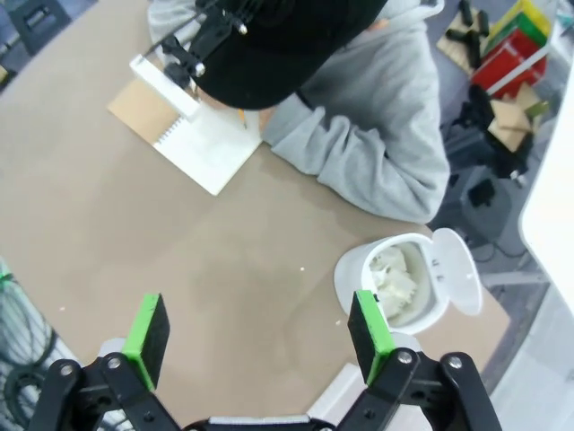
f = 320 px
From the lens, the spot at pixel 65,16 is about 129.2 cm away.
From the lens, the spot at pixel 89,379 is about 8.7 cm away.
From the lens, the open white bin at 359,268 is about 42.2 cm away.
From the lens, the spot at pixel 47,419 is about 6.1 cm away.
